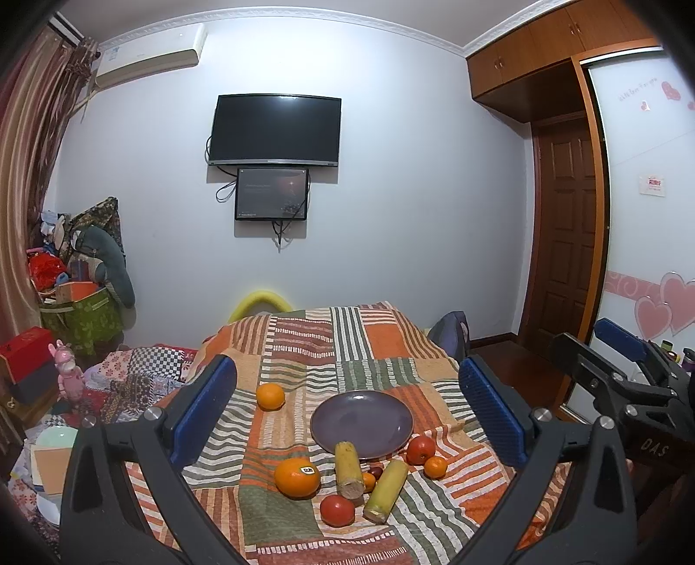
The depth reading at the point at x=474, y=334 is 2.03 meters.
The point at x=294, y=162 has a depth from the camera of 1.33 meters.
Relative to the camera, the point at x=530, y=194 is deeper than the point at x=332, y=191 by 0.38 meters.
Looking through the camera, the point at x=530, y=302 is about 1.95 meters away.
